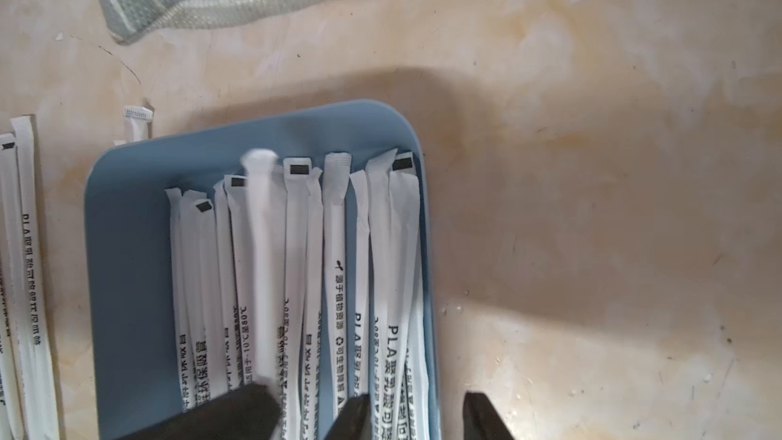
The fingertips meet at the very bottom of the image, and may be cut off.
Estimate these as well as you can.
What's the left-right separation from the fingertips to the long thin paper-wrapped straws at (336, 255)? In millimeters, please.
Answer:
Left by 42 mm.
How far in the gripper's pointing direction does the long thin paper-wrapped straws at (336, 255) lie beyond the fingertips? In millimeters, please.
Answer:
87 mm.
Where does the long thin paper-wrapped straws at (336, 255) lie vertically with respect to the gripper's line of approach, according to the wrist camera? In millimeters, please.
Answer:
Up by 4 mm.
How far left or right of the fingertips is the shallow slate-blue plastic storage tray at (126, 264)? In millimeters, please.
Answer:
Left by 169 mm.
Estimate how much forward motion is left before the fingertips draw even with the shallow slate-blue plastic storage tray at (126, 264). In millimeters, please.
Answer:
98 mm.
